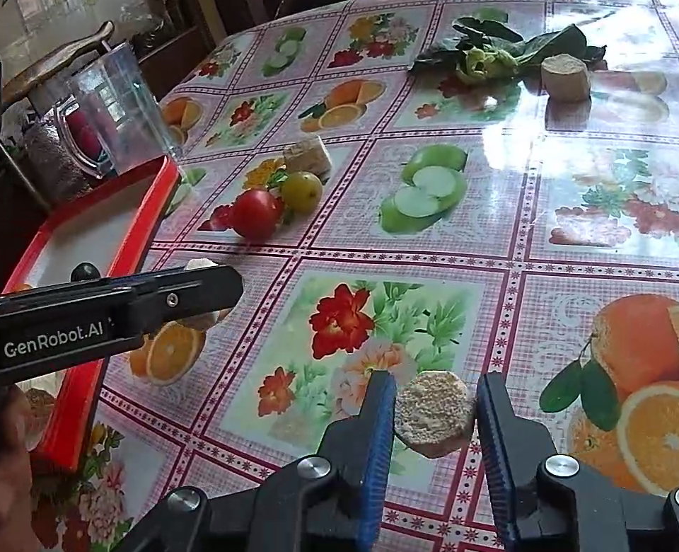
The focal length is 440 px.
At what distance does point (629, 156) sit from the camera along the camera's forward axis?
0.698 feet

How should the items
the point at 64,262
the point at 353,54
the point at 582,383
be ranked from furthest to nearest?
the point at 353,54, the point at 64,262, the point at 582,383

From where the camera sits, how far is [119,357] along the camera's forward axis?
253 millimetres

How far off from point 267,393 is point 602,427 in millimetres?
141

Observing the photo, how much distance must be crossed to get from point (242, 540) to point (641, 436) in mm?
132

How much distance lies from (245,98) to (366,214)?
309 millimetres

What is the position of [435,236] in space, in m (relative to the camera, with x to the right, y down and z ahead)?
(0.050, -0.021, 0.223)

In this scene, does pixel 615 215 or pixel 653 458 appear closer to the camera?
pixel 653 458

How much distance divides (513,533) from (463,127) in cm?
28.1

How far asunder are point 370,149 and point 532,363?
20.7 centimetres

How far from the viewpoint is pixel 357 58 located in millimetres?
428

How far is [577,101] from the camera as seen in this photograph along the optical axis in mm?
266

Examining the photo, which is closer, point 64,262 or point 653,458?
point 653,458

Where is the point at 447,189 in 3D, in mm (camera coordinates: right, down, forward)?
(63, -51, 248)

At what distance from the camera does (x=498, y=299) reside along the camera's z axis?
18.2cm

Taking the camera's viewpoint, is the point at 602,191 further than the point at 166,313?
Yes

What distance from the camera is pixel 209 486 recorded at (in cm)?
16.9

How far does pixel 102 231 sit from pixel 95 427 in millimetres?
239

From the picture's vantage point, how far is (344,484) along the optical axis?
75 mm

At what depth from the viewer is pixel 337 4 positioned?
1.624 feet

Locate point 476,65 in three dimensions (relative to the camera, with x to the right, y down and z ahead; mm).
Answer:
(104, -171, 310)

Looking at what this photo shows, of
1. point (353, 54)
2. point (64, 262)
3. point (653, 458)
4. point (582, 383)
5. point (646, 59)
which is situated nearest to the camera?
point (653, 458)

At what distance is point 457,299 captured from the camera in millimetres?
190
